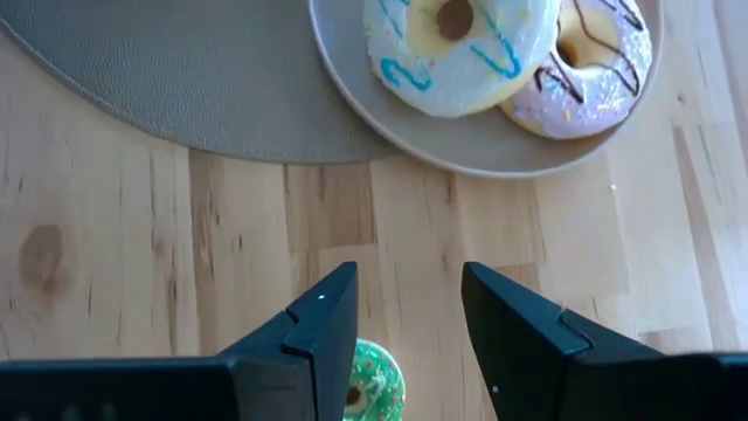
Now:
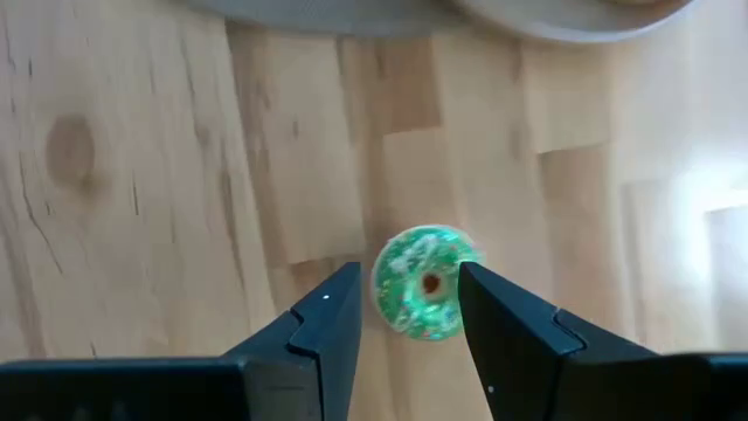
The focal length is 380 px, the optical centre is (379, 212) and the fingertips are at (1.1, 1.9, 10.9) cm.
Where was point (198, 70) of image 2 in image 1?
[160, 190]
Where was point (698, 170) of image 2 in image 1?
[630, 293]
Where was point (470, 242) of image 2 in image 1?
[385, 360]
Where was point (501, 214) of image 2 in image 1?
[430, 328]
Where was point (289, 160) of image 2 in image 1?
[231, 270]
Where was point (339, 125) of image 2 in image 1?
[280, 239]
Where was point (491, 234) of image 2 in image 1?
[417, 346]
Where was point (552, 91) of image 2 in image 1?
[484, 219]
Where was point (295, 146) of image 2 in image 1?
[238, 257]
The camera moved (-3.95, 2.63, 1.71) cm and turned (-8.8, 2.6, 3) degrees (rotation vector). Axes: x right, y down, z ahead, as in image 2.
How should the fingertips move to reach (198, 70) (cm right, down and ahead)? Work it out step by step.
Match in image 1: (160, 190)
Lens distortion: small
With the camera's turn undone = (160, 190) rotated by (8.8, -2.6, -3) degrees = (129, 142)
Shift in y = 142 − 70 = 72 px
Pixels from centre = 142 − 212 = -70 px
Depth = (focal length × move down − pixels from centre × move ahead) / shift = (380 × 2.63 − (-70) × 1.71) / 72 = (999.4 − (-119.7)) / 72 = 1119.1 / 72 = 15.5 cm
Right of the camera = (x − centre x) × depth / focal length = (198 − 379) × 15.5 / 380 = -7.4 cm
Down from the camera = (y − centre y) × depth / focal length = (70 − 212) × 15.5 / 380 = -5.8 cm
Offset = (right, down, depth) − fingertips = (-7.4, -5.8, 15.5) − (1.1, 1.9, 10.9) = (-8.5, -7.7, 4.6) cm
Would closing now pinch that exact spot? no
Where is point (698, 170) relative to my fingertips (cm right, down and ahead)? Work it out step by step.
Match in image 1: (630, 293)
Lens distortion: small
With the camera's turn undone = (630, 293) rotated by (8.8, -2.6, -3) degrees = (604, 220)
Shift in x = 604 − 698 = -94 px
Pixels from centre = 604 − 379 = 225 px
Depth = (focal length × move right − pixels from centre × move ahead) / shift = (380 × (-3.95) − 225 × 1.71) / (-94) = (-1501 − 384.75) / (-94) = -1885.75 / (-94) = 20.1 cm
Right of the camera ≈ 17.1 cm
Down from the camera ≈ -2.2 cm
Offset = (right, down, depth) − fingertips = (17.1, -2.2, 20.1) − (1.1, 1.9, 10.9) = (16.0, -4.1, 9.2) cm
Would closing now pinch that exact spot? no
